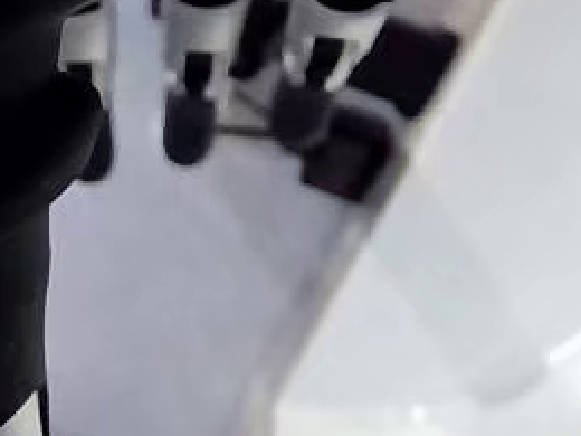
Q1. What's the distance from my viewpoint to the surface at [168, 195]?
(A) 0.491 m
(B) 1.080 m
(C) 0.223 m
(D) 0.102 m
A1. A

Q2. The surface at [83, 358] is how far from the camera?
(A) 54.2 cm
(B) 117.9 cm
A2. A

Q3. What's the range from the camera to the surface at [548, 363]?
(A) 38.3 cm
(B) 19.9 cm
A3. A

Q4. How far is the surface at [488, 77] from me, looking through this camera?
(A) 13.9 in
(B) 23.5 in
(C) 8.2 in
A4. A

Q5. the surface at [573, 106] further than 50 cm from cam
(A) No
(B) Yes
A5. A

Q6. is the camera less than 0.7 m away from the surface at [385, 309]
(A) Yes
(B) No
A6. A

